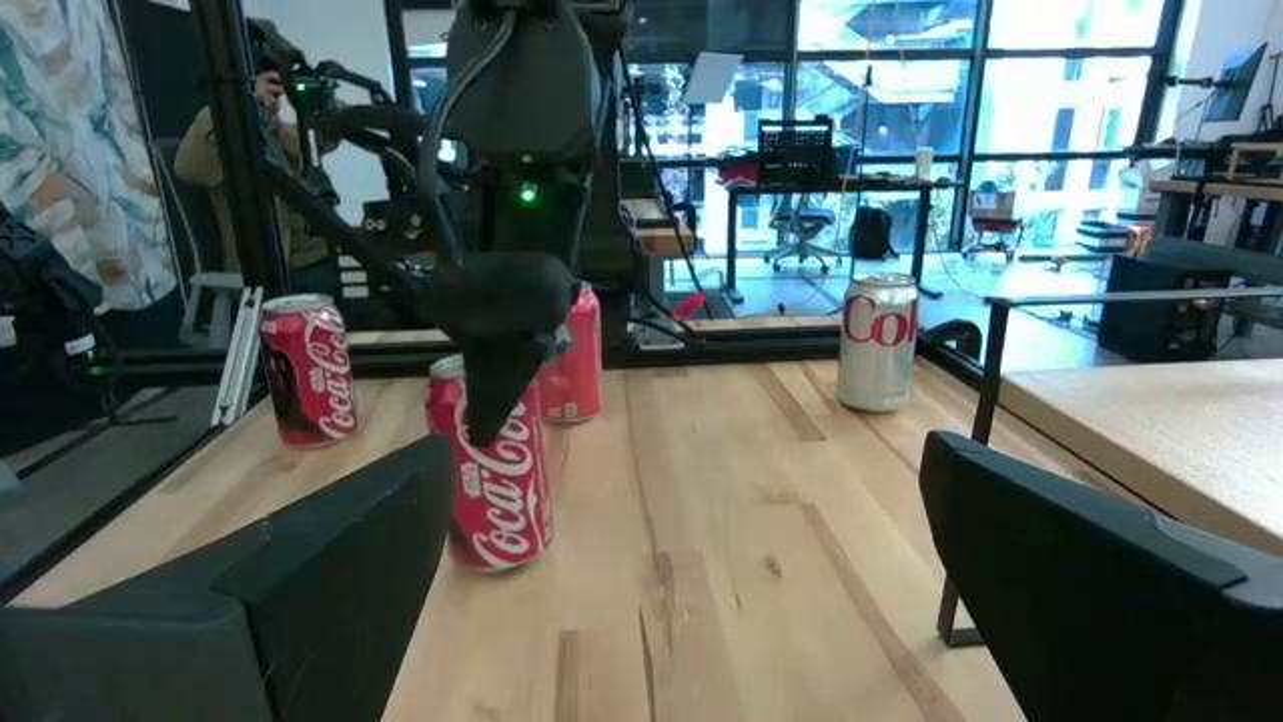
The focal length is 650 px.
Q1. Going by the image alone, is the thin black post at (x=247, y=187) on the right or the left of the red Coca-Cola can at (x=502, y=514)?
A1. Left.

Q2. In image coordinates, must the thin black post at (x=247, y=187) move up or down to reach the white can at (x=879, y=309)?
A2. Down.

Q3. Keeping the white can at (x=879, y=309) where it is, which way must the red Coca-Cola can at (x=502, y=514) be moved to reach it, right or left?
A3. Right.

